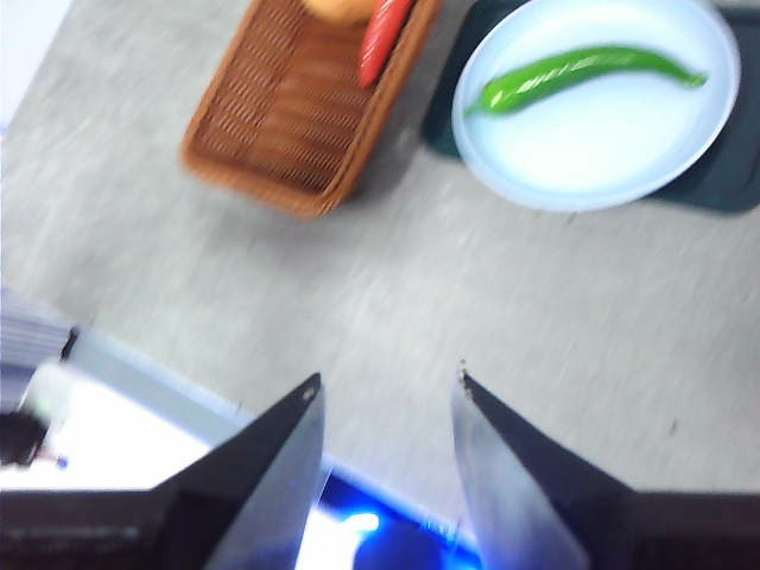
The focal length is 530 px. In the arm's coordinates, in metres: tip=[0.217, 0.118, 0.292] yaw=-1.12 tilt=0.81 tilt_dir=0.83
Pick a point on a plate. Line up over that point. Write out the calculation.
Plate: at (594, 149)
Spot straight below the gripper: (527, 454)
Offset right in the image ≈ 0.070 m
Offset up in the image ≈ 0.223 m
Image right, in the arm's axes = (cos(yaw), sin(yaw)) = (cos(-1.12), sin(-1.12)) = (0.436, -0.900)
Image up, in the arm's axes = (-sin(yaw), cos(yaw)) = (0.900, 0.436)
Move = offset right × image right + offset up × image up = 0.070 × (0.436, -0.900) + 0.223 × (0.900, 0.436) = (0.231, 0.034) m
Target = tip + move = (0.217, 0.118) + (0.231, 0.034) = (0.448, 0.152) m
Length of the move = √(0.231² + 0.034²) = 0.233 m
Lined up to begin with (within 0.02 m)? 0.233 ≥ 0.02, so no
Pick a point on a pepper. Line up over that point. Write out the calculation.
Pepper: at (577, 69)
Spot straight below the gripper: (527, 454)
Offset right in the image ≈ 0.064 m
Offset up in the image ≈ 0.278 m
Image right, in the arm's axes = (cos(yaw), sin(yaw)) = (cos(-1.12), sin(-1.12)) = (0.436, -0.900)
Image up, in the arm's axes = (-sin(yaw), cos(yaw)) = (0.900, 0.436)
Move = offset right × image right + offset up × image up = 0.064 × (0.436, -0.900) + 0.278 × (0.900, 0.436) = (0.278, 0.064) m
Target = tip + move = (0.217, 0.118) + (0.278, 0.064) = (0.495, 0.182) m
Length of the move = √(0.278² + 0.064²) = 0.285 m
Lined up to begin with (within 0.02 m)? 0.285 ≥ 0.02, so no
